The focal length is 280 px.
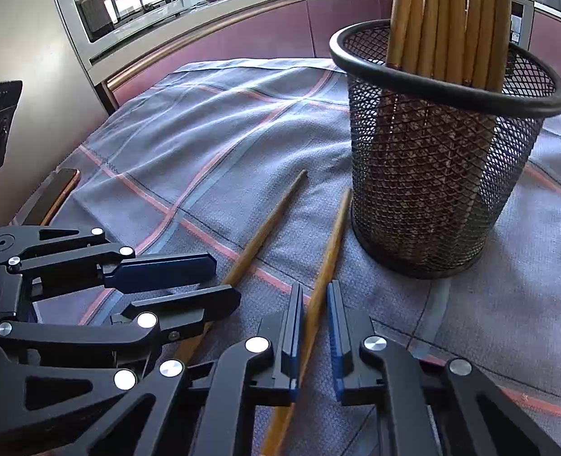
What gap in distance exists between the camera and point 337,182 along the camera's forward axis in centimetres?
16.9

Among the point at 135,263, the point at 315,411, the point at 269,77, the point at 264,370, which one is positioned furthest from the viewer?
the point at 269,77

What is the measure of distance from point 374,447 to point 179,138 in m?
0.271

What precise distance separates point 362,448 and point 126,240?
0.193 m

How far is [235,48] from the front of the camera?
644 mm

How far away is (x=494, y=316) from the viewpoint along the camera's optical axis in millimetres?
96

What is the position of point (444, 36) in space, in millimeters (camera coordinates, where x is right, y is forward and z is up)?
(69, 84, 85)

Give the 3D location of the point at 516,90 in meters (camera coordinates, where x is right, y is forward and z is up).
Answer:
(0.100, 0.075, 0.060)

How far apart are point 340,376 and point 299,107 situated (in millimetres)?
216

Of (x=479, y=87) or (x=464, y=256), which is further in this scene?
(x=464, y=256)

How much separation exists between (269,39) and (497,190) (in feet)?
2.827

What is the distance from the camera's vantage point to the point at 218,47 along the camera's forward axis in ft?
1.993

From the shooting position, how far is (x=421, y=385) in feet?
0.190

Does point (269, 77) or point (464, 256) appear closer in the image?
point (464, 256)

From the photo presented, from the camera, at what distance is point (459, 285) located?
11.2cm

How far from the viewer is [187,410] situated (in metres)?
0.066

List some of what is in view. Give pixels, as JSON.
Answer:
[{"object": "black wire-mesh cylindrical holder", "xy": [438, 181]}]

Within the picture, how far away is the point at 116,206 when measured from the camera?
8.25 inches
